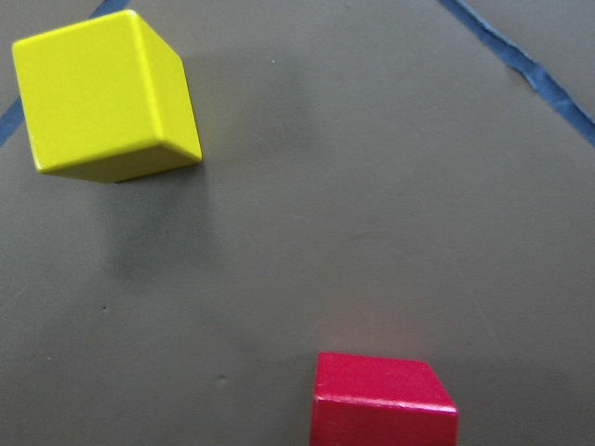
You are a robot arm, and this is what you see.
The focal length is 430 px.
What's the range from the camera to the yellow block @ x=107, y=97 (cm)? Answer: 15.1 cm
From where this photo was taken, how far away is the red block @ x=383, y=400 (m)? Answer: 0.148 m
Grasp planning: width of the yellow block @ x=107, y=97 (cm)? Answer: 6.7 cm
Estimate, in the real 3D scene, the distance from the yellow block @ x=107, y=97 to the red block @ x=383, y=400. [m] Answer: 0.142 m
